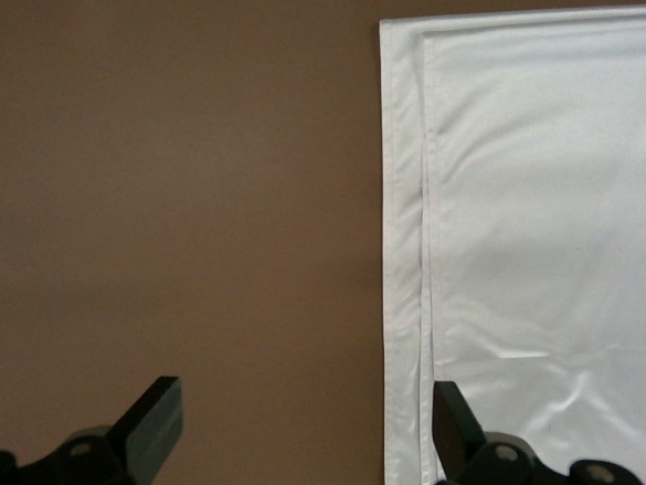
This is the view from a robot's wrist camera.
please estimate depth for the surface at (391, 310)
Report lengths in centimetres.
The camera sees the surface at (391, 310) at a depth of 48 cm.

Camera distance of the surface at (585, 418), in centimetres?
In camera coordinates, the surface at (585, 418) has a depth of 49 cm.

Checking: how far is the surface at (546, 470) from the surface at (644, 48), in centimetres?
The distance separating the surface at (546, 470) and the surface at (644, 48) is roughly 48 cm.

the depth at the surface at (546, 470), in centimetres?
The surface at (546, 470) sits 11 cm from the camera.

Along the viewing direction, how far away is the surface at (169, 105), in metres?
In camera coordinates, the surface at (169, 105) has a depth of 0.45 m.

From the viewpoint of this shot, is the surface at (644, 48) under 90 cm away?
yes

